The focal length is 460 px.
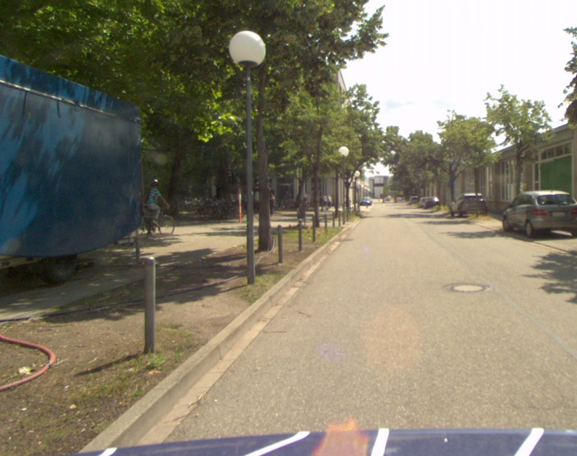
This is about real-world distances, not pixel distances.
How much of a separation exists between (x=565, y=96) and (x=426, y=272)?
6712 millimetres

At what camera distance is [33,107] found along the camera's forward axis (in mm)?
6655

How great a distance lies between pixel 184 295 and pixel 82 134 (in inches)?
113

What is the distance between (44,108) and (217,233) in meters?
11.5

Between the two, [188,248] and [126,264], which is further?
[188,248]

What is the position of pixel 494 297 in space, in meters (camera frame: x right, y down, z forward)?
(3.34, 1.12, 6.83)

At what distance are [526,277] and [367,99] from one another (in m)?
31.1

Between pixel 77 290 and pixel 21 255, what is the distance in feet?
5.29

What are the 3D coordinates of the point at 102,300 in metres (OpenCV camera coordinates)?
(-2.45, 1.00, 7.17)

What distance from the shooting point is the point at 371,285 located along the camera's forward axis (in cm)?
822

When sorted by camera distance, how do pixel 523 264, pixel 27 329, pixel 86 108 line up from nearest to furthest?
pixel 27 329
pixel 86 108
pixel 523 264

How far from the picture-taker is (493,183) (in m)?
35.5

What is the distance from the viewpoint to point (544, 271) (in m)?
8.92

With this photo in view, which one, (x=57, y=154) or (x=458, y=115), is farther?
(x=458, y=115)

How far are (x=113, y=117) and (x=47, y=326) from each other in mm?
3868

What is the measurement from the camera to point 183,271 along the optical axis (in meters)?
9.55

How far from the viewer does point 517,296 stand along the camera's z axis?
268 inches

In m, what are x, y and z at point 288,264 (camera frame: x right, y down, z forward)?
(0.14, 0.78, 10.15)

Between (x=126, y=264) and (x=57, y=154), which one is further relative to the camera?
(x=126, y=264)

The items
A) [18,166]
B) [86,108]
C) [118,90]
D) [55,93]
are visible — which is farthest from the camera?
[118,90]

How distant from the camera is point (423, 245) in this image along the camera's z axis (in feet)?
47.4

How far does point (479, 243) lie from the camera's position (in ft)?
47.2

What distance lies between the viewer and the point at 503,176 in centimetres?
3275
